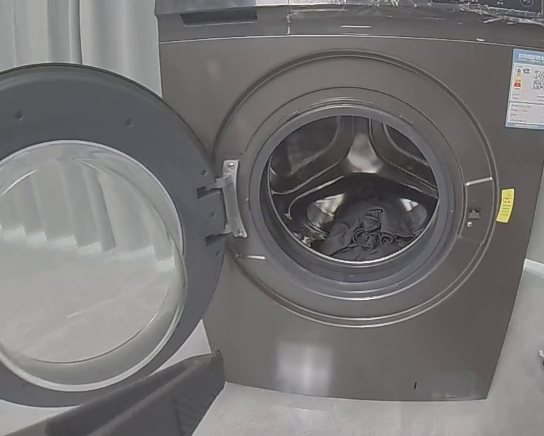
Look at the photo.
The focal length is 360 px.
Prompt: Point (354,419) vs the drum located at (350,196), which is nearer the lens?
Response: It's point (354,419).

Prompt: How far off is point (396,91) from whoever took this picture?
Response: 45.6 cm, roughly.

Prompt: What depth would a depth sensor at the camera report for point (373,428)?
Response: Roughly 67.6 cm.

Prompt: What's the distance to point (61,219) from the camera position?
Response: Close to 44.1 cm.

Prompt: How far does point (223,321) lie from the point of view of this shot?
Response: Depth: 73.4 cm.

Prompt: Estimate the distance from the camera to point (246,252).
Response: Close to 65.3 cm.

Prompt: Work out how far point (128,220) is from the camera's viewpoint.
Response: 49.4 cm, roughly.

Prompt: What is the Euclidean distance between point (223,321) and the drum located at (350,196)?
Response: Around 41.3 cm.

